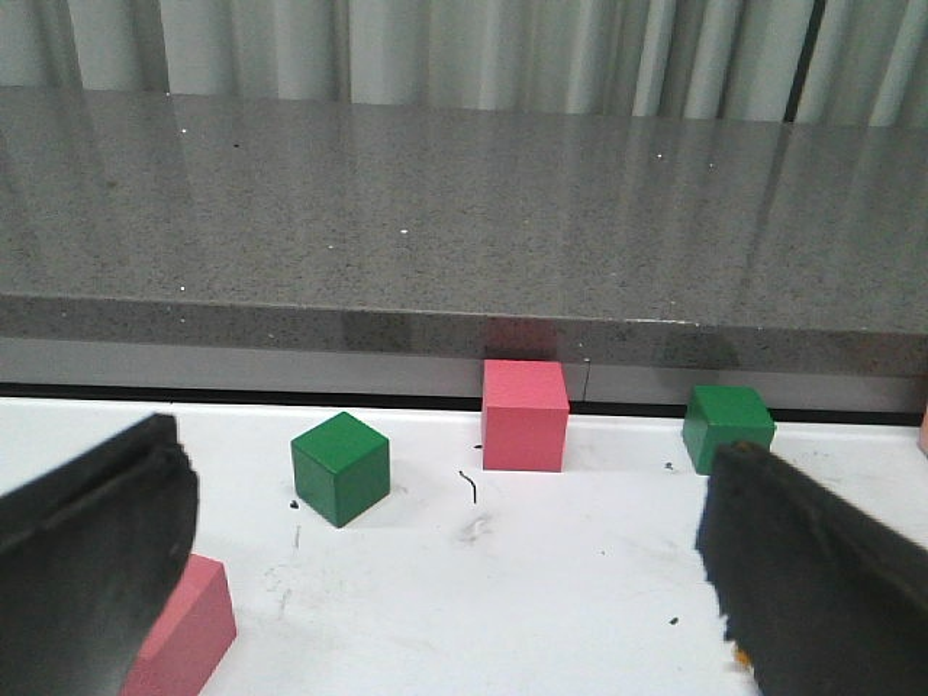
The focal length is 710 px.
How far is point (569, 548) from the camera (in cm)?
47.3
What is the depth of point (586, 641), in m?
0.415
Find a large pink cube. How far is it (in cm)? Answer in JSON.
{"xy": [524, 424], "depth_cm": 51.0}
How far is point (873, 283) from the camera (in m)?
0.619
